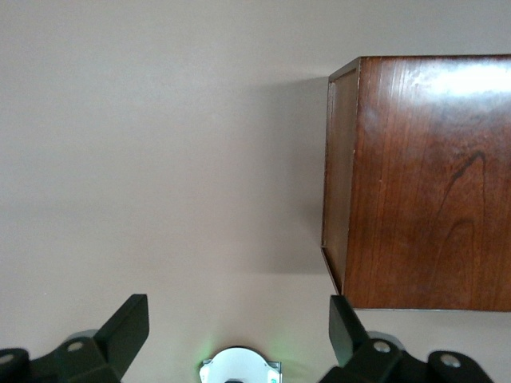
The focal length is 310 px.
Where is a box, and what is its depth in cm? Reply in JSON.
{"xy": [423, 183], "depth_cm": 39.8}
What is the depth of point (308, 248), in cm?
65.3
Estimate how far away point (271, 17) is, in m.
0.546
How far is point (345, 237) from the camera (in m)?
0.435
